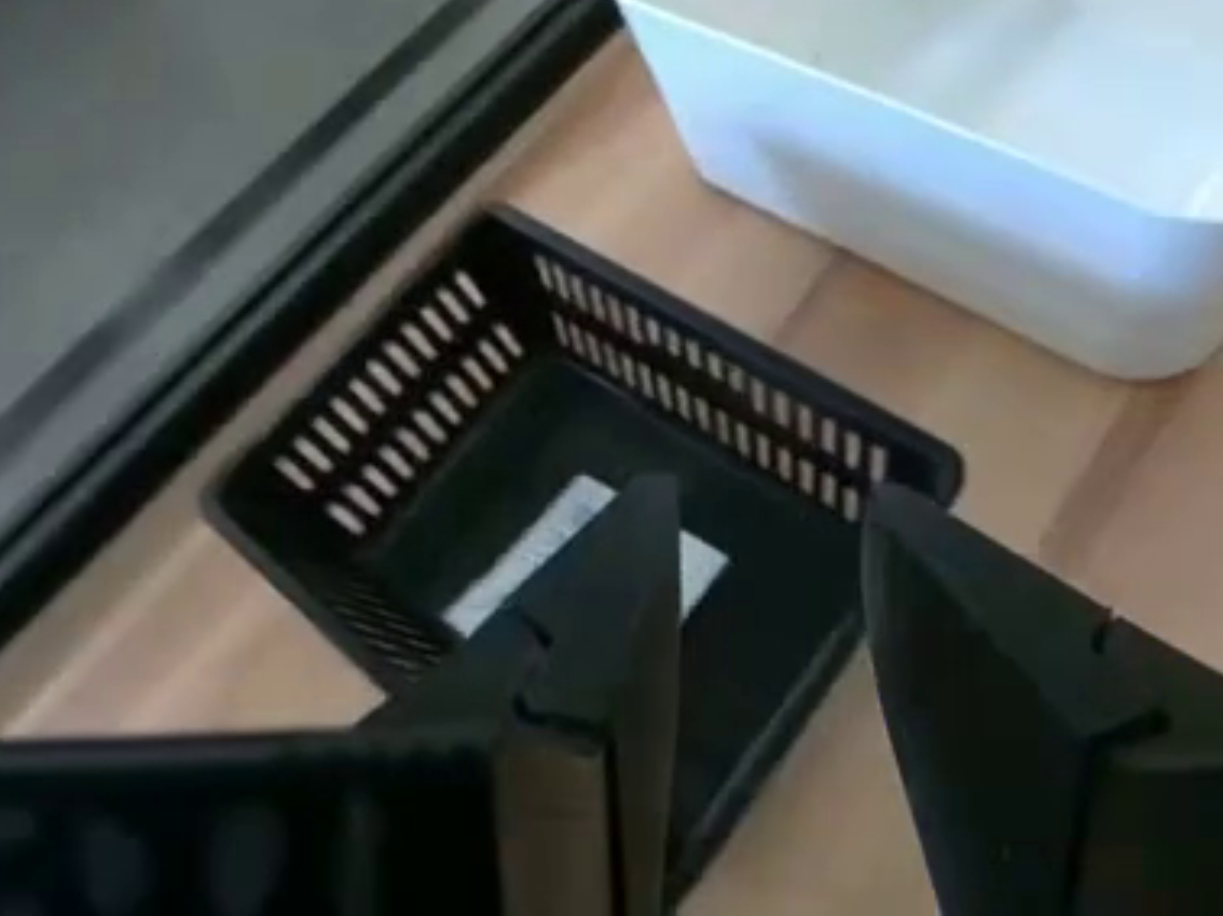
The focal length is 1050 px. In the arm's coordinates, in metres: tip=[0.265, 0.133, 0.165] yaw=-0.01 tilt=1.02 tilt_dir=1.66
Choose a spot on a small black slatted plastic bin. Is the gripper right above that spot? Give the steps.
Small black slatted plastic bin: at (535, 377)
Going straight down, the gripper lands at: (856, 862)
Offset right in the picture ~ -0.082 m
Offset up in the picture ~ 0.135 m
Picture right, in the arm's axes = (cos(yaw), sin(yaw)) = (cos(-0.01), sin(-0.01)) = (1.000, -0.010)
Picture up, in the arm's axes = (-sin(yaw), cos(yaw)) = (0.010, 1.000)
Move = offset right * picture right + offset up * picture up = -0.082 * (1.000, -0.010) + 0.135 * (0.010, 1.000) = (-0.081, 0.136) m
New position = tip + move = (0.265, 0.133) + (-0.081, 0.136) = (0.184, 0.269) m
Distance to move = sqrt((-0.081)**2 + 0.136**2) = 0.158 m
Lined up (within 0.02 m)? 0.158 >= 0.02, so no
